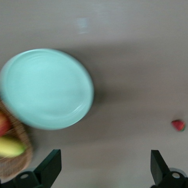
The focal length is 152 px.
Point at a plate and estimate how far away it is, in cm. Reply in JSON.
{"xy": [46, 88], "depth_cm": 36.3}
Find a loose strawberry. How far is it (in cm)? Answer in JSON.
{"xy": [178, 124], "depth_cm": 43.2}
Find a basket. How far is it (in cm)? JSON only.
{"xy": [11, 162], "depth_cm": 43.5}
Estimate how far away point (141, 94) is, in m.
0.399
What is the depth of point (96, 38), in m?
0.332
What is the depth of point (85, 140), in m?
0.445
